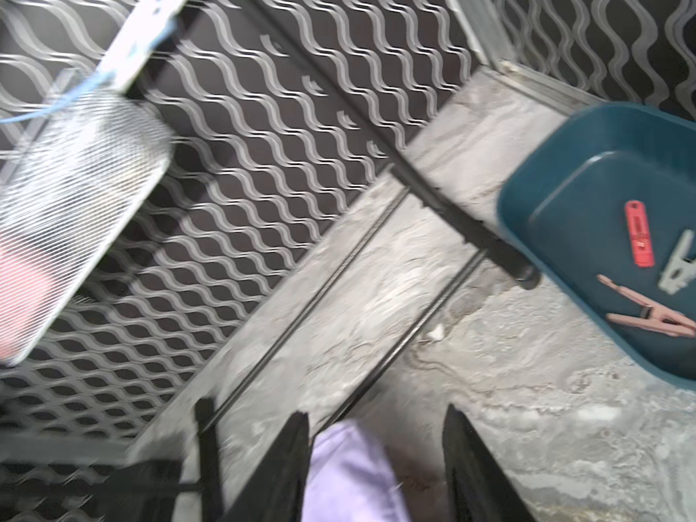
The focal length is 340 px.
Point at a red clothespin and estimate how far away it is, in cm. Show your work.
Position in the image: (636, 217)
Opposite edges: (633, 200), (645, 267)
Size in pixels = √((645 − 633)² + (267 − 200)²) = 68 px
True size ≈ 6.6 cm
Distance from the camera = focal length × true size ÷ size in pixels = 340 × 6.6 ÷ 68 = 33.0 cm
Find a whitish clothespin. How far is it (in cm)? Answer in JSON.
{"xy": [680, 270], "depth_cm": 29.8}
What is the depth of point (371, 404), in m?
0.452
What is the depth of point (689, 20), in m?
0.254
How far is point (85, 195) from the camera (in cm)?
44.0
